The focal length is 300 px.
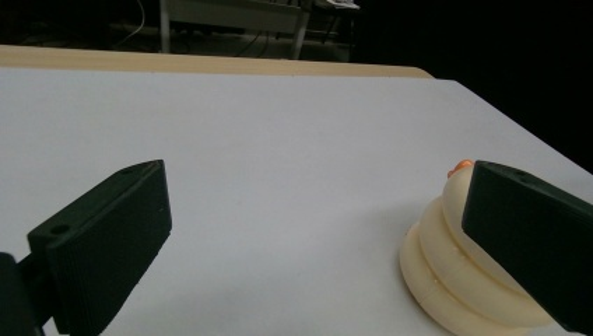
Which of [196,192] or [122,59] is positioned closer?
[196,192]

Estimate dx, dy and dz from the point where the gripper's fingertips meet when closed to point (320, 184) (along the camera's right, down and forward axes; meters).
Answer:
(0.015, 0.008, 0.190)

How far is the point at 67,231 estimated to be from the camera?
56 millimetres

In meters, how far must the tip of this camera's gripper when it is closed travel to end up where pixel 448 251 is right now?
0.127

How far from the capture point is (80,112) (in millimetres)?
294

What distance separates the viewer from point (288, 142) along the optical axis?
13.43 inches

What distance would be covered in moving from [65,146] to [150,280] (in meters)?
0.152

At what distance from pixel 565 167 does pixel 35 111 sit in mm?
694

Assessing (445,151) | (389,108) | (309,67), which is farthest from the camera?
(309,67)

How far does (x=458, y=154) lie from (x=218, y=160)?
0.320 m

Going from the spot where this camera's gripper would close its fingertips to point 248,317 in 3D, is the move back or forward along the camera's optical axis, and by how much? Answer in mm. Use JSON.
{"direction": "forward", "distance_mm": 81}

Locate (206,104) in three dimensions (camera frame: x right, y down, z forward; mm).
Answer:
(-106, -75, 356)

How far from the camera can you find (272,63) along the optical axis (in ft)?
1.715

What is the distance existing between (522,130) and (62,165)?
66.2 cm

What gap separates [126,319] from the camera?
17.6 cm

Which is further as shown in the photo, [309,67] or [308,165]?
[309,67]

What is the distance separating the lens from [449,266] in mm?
193

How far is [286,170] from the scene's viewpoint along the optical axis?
12.06 inches

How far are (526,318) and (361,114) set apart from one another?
0.304m

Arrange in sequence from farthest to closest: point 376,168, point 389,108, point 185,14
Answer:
point 185,14, point 389,108, point 376,168

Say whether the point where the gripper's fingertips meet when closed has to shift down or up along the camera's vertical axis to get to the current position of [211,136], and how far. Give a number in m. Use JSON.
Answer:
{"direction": "up", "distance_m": 0.040}

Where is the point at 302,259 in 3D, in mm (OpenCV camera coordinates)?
(5, 71, 235)

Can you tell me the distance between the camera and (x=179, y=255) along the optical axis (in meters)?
0.213

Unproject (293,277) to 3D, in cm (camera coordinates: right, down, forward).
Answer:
(-0.3, 8.0, 22.2)

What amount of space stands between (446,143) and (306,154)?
22.6 cm

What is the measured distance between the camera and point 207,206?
0.821ft

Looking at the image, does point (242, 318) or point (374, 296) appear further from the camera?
point (374, 296)
